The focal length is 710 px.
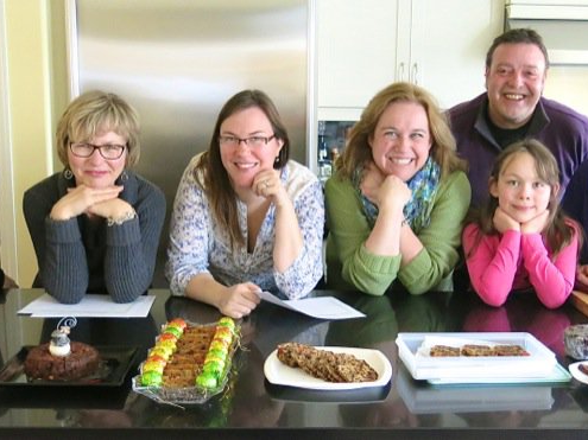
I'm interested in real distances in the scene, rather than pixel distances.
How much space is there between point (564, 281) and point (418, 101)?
1.98 ft

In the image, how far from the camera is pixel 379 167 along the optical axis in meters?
1.96

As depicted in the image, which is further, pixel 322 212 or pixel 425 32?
pixel 425 32

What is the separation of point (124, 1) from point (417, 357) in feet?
7.61

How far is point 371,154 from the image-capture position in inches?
79.1

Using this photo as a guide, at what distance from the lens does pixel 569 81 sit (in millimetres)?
3829

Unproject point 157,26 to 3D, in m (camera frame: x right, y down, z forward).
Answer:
(-0.59, -0.84, 3.04)

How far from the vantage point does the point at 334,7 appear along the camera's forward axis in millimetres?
3186

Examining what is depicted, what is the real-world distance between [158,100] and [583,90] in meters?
2.29

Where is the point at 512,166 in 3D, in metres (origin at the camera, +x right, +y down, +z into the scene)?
(0.56, -0.14, 1.81)

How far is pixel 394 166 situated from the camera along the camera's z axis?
6.28 feet

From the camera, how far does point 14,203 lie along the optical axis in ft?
10.3

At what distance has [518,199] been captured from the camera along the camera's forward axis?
1786 mm

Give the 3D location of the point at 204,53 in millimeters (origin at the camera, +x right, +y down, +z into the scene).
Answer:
(-391, -729, 3084)

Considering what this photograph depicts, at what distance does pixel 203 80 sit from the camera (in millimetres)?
3100

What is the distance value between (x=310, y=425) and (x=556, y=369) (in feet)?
1.63

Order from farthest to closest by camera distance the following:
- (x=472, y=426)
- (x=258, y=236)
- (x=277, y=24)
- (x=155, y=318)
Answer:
(x=277, y=24) > (x=258, y=236) > (x=155, y=318) > (x=472, y=426)

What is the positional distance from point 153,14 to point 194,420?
7.67ft

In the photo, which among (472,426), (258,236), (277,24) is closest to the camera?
(472,426)

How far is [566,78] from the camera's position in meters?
3.83

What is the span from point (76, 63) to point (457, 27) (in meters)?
1.73

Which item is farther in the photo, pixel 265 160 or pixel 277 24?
pixel 277 24

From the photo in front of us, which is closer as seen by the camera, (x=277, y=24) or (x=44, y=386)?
(x=44, y=386)
